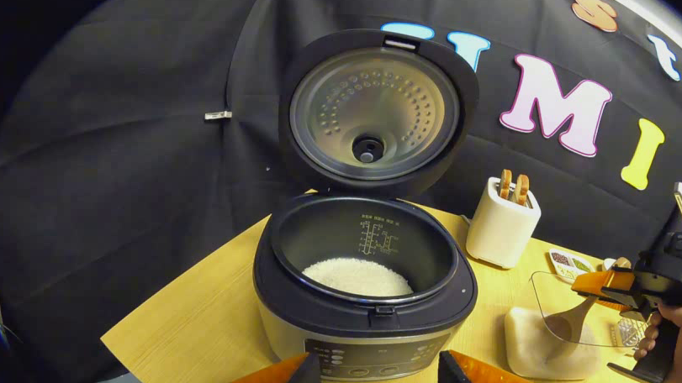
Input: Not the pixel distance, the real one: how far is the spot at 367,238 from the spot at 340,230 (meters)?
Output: Approximately 0.046 meters.
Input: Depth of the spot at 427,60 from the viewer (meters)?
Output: Somewhere near 0.251 meters.
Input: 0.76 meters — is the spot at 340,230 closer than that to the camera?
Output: Yes.
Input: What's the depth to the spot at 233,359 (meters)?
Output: Estimated at 0.251 meters.
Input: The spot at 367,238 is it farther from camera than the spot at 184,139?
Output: No.
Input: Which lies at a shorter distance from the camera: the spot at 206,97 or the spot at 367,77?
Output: Looks like the spot at 367,77.
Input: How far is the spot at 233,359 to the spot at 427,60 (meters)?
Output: Around 0.453 meters.
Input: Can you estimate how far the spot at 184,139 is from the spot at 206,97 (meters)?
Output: Around 0.176 meters.
